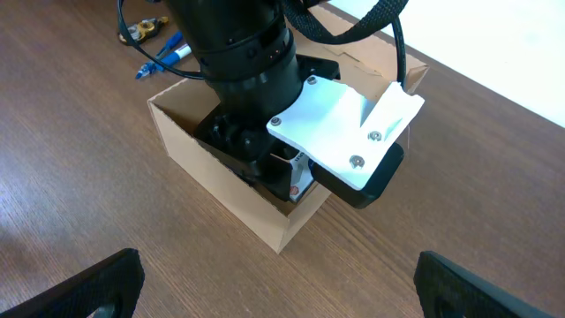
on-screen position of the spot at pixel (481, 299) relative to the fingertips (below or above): Below.
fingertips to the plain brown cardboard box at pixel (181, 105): 0.278 metres.
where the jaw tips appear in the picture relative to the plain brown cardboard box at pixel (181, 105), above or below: Below.
